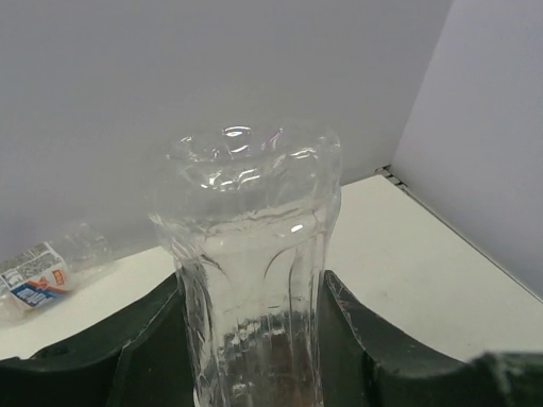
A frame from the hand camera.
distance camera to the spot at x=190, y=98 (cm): 57
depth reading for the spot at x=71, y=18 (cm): 44
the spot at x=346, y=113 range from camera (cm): 77
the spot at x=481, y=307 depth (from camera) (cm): 65
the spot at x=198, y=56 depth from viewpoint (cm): 54
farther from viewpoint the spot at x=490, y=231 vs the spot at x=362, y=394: spot at x=490, y=231
